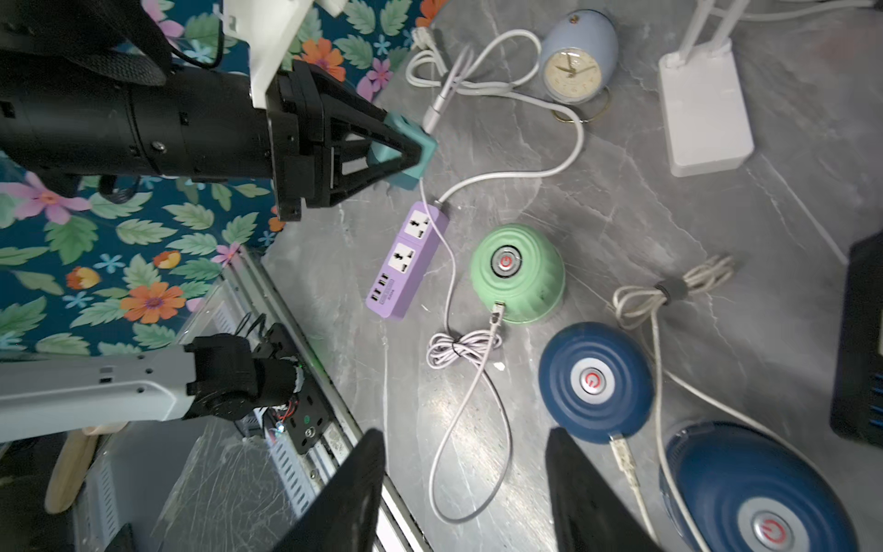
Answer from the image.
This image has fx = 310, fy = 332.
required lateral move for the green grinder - right
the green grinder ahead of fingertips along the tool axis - 18.3 cm
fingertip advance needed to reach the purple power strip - 31.0 cm
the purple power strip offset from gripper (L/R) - 8.3 cm left
